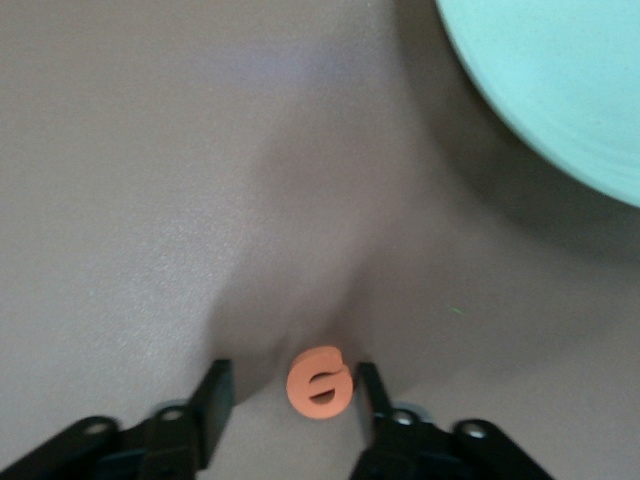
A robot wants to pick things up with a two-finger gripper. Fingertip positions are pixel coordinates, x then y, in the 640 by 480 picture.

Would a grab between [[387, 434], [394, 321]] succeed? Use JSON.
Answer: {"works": false, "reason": "misses"}

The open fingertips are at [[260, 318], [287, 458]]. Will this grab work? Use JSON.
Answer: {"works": false, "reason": "slips"}

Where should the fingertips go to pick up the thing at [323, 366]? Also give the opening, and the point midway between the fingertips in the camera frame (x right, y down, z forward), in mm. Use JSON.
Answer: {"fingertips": [[263, 374], [377, 385]], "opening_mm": 45, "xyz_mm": [-1, 55, 153]}

